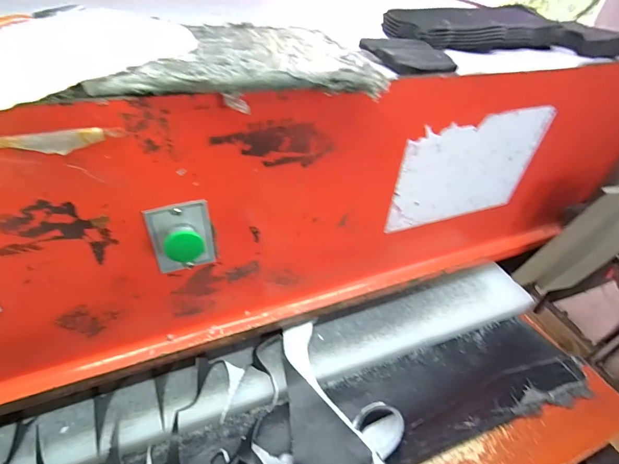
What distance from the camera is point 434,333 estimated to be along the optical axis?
58.6 cm

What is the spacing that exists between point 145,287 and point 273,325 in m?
0.20

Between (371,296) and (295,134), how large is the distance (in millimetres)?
323

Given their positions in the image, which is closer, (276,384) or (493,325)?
(276,384)

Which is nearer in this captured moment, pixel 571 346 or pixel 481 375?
pixel 481 375

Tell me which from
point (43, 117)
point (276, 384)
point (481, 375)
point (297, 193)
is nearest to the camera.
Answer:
point (43, 117)

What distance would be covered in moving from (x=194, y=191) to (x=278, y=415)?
338 millimetres

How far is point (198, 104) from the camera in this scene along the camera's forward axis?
30.0 cm

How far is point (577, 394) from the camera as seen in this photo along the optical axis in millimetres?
539

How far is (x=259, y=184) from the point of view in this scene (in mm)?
377

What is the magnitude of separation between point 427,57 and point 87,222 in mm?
398

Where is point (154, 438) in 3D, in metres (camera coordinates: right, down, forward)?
(-0.196, 0.261, 0.445)

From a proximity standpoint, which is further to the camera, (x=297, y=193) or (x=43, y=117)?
(x=297, y=193)

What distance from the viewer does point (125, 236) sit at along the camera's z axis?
0.36 meters

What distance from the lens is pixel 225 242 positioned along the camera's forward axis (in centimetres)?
41.2

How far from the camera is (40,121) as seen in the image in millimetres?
262

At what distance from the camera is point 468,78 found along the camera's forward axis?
40.5 cm

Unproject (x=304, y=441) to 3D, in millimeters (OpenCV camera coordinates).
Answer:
(-6, 271, 454)

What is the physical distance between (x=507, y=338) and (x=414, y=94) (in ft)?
1.54

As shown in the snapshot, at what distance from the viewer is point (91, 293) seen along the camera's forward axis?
1.273 feet

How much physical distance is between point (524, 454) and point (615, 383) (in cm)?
178.3

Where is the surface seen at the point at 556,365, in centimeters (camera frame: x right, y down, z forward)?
(40.5, 21.9, 57.8)

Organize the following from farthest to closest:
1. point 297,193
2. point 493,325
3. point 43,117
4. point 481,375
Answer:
point 493,325, point 481,375, point 297,193, point 43,117
